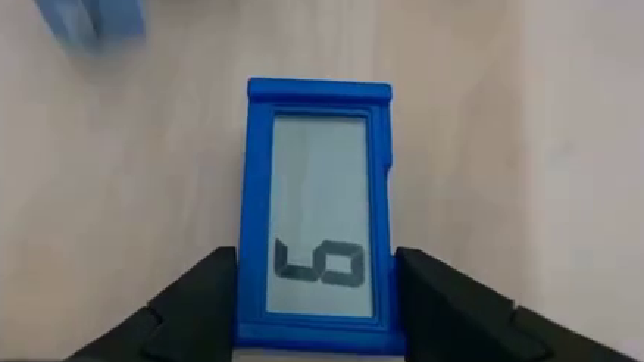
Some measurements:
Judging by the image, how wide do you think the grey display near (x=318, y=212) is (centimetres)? ~2.1 cm.
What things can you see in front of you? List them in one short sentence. I can see a blue-framed device with a grey screen, a blurry blue object at the top left, a pale wood-look surface and two black gripper fingers.
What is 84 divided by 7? It's 12
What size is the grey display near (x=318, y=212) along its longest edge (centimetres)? ~4.4 cm.
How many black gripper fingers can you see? Two fingers
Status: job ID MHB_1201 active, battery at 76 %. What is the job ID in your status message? MHB_1201
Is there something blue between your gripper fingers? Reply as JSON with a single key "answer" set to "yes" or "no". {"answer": "yes"}
